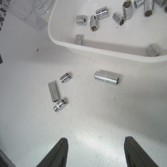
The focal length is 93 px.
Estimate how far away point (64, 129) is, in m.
0.21
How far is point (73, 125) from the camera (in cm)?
20.2
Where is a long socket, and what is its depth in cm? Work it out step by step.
Location: (106, 77)
Endpoints: (94, 74), (118, 81)
Apparent span = sqrt((118 - 94)^2 + (81 - 74)^2) = 25 px
Physical span ≈ 4.7 cm
Distance = focal length * physical span / apparent span = 93 * 4.7 / 25 = 17.5 cm
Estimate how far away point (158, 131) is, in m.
0.14
